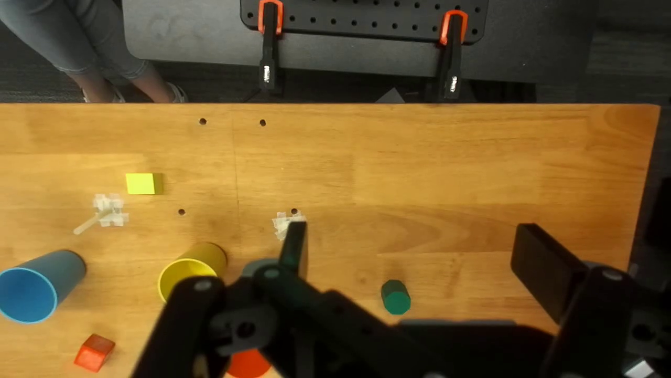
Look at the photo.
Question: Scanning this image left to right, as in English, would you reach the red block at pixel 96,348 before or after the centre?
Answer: Before

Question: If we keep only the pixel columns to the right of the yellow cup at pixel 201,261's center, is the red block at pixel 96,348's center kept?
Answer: No

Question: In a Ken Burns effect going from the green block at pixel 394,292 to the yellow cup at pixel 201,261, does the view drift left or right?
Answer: Left

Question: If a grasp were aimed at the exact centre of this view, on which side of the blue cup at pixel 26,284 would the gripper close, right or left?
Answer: Right

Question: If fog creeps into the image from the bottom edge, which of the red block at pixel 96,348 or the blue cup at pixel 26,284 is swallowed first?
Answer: The red block

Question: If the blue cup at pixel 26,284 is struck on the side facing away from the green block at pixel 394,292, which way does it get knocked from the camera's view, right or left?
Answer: Right

